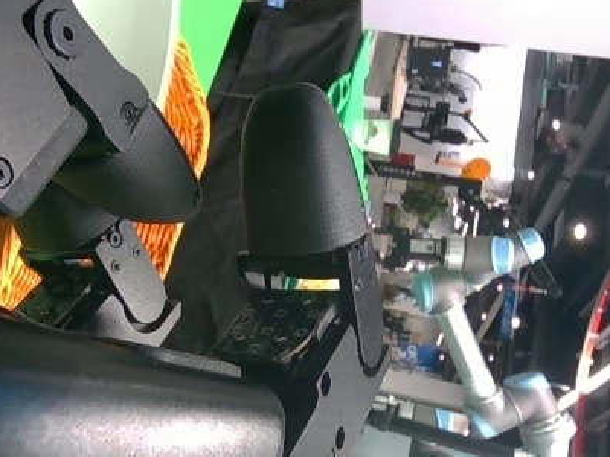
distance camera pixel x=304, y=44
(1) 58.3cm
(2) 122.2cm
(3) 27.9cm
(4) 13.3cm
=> 2
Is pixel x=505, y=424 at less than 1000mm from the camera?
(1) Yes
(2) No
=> 2
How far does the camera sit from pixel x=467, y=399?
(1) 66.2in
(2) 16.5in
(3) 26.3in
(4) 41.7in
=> 1
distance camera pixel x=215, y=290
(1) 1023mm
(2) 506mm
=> 1
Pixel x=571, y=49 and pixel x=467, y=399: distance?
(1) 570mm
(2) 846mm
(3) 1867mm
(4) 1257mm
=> 3
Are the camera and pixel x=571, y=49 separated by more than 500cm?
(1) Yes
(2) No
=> 2
